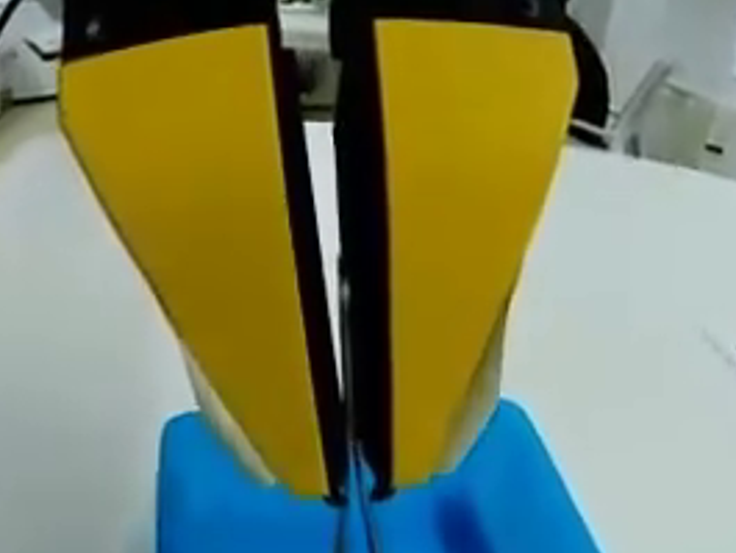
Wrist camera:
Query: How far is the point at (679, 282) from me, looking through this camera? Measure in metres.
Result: 0.444 metres
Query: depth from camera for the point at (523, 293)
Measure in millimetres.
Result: 382 millimetres
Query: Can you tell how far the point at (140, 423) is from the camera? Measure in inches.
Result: 9.4 inches
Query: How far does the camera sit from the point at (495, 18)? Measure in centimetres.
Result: 5.4 centimetres
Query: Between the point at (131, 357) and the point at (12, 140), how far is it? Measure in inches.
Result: 144.6 inches
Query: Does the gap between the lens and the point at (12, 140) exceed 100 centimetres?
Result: yes
